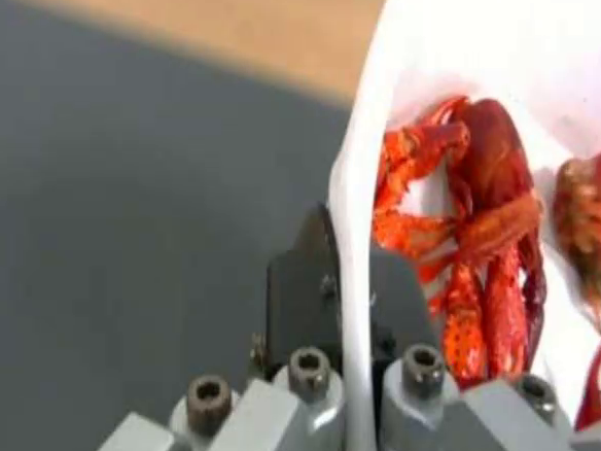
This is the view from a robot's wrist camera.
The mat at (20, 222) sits 11.1 in from the camera.
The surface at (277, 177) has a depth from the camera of 14.7 in.
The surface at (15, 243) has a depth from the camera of 11.0 in.
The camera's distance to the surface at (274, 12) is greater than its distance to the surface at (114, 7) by 2.8 in.
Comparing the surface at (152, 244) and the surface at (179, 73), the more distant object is the surface at (179, 73).
